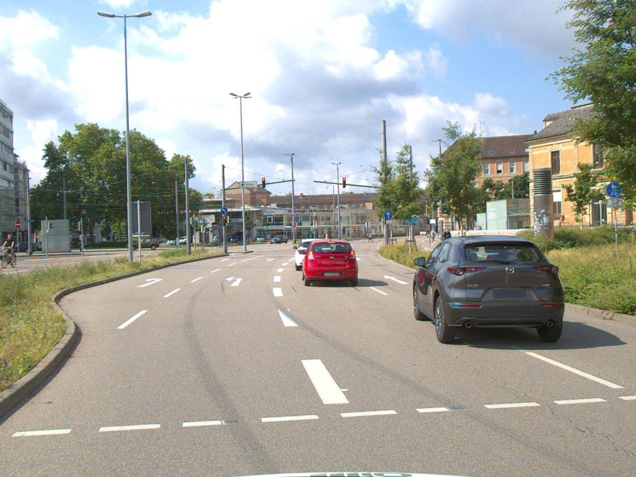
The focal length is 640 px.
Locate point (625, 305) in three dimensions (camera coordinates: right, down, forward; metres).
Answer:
(5.75, 1.20, 11.92)

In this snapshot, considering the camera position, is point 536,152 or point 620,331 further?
point 536,152

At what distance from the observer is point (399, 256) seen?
36.0 m

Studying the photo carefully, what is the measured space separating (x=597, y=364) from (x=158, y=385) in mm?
5201

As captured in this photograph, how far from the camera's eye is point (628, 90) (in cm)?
1145

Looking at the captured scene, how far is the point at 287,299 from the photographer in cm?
1632

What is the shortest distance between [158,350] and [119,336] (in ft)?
4.60

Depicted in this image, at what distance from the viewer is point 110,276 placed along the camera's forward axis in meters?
24.0

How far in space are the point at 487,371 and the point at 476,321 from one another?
1.58 meters

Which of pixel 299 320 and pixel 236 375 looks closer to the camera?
pixel 236 375

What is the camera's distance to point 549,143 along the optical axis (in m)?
70.3

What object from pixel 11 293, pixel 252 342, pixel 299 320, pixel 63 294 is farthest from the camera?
pixel 63 294

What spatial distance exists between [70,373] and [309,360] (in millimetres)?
2827

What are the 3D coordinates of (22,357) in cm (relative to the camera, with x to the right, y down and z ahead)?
(-336, 129, 735)

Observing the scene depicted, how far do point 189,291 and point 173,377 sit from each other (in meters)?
12.1

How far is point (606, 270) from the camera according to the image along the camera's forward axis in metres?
13.8

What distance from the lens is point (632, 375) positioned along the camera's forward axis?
7.04m

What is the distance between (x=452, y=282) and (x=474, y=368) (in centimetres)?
131

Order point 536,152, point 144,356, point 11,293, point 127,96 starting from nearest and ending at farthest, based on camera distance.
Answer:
point 144,356
point 11,293
point 127,96
point 536,152

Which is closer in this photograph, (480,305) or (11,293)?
(480,305)

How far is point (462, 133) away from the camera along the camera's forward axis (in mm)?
23782

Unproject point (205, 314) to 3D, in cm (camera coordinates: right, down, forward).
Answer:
(-231, 148, 1316)

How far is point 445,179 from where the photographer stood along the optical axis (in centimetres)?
2271
